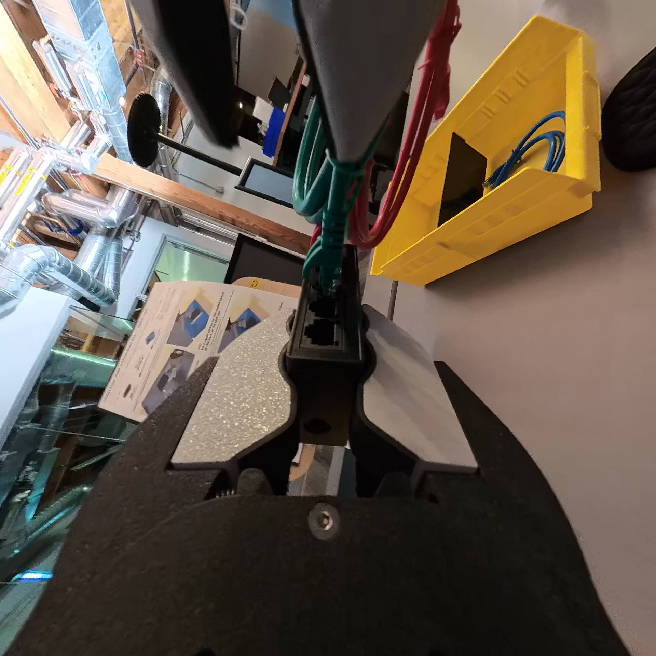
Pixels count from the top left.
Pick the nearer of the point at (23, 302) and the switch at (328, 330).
The switch at (328, 330), it seems.
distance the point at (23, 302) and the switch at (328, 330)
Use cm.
It's about 323.5 centimeters.
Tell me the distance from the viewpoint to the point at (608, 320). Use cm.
Estimated at 24.3 centimeters.
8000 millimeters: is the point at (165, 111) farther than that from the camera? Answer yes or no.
No
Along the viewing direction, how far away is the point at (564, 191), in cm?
The camera is 26.3 centimeters from the point at (564, 191).
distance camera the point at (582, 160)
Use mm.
About 253 millimeters from the camera.
